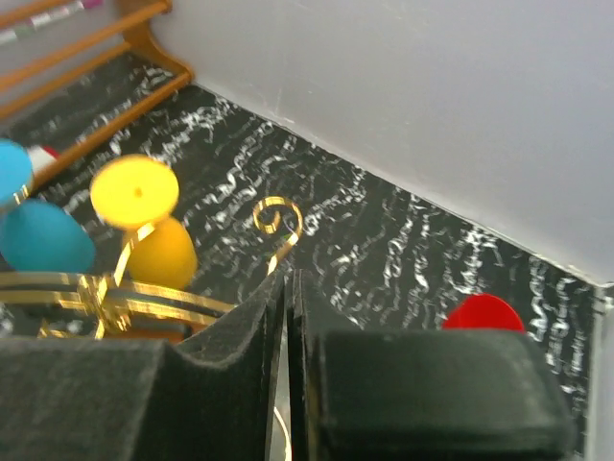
Find out if the spot at (135,296) is farther than 21cm from the camera
Write 1 for yes and 0 for no.

1

Depth to the spot at (271,17), please. Answer in cm. A rough figure will do.

65cm

the depth at the spot at (310,109)? Answer in cm. A rough figure will do.

76cm

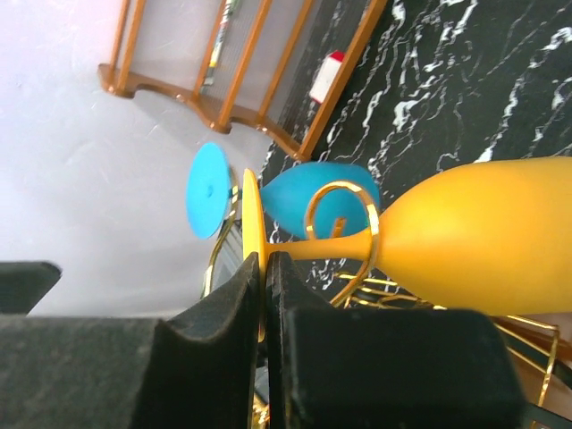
Find out if the spot at (400,254) is farther than 7cm from the camera
Write 1 for yes and 0 for no.

1

Depth to the spot at (426,234), please. Answer in cm. A rough figure will do.

15cm

the depth at the spot at (134,377)? Answer in cm. A rough figure will do.

3cm

